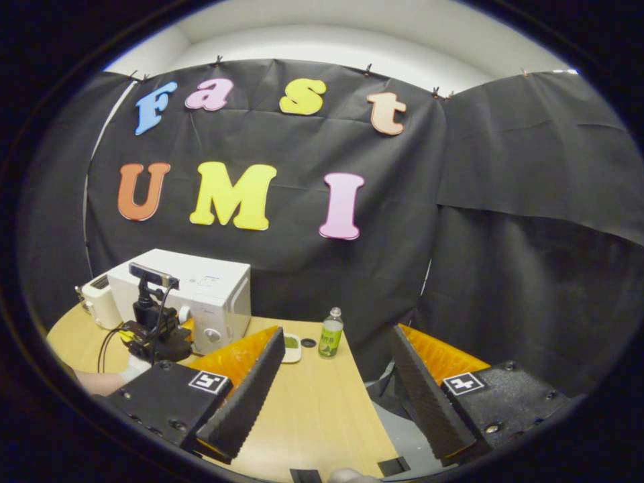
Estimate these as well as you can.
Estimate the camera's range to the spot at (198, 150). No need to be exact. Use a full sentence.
In camera coordinates, the spot at (198, 150) has a depth of 753 mm.
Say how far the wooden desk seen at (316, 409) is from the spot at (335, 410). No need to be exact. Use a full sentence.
The wooden desk seen at (316, 409) and the spot at (335, 410) are 46 mm apart.
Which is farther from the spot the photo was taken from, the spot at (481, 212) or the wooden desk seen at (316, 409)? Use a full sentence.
In this photo, of the spot at (481, 212) and the wooden desk seen at (316, 409), the more distant one is the spot at (481, 212).
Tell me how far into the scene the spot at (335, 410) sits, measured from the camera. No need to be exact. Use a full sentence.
The distance from the camera to the spot at (335, 410) is 367 mm.
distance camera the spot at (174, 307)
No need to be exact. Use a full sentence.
The spot at (174, 307) is at a depth of 426 mm.
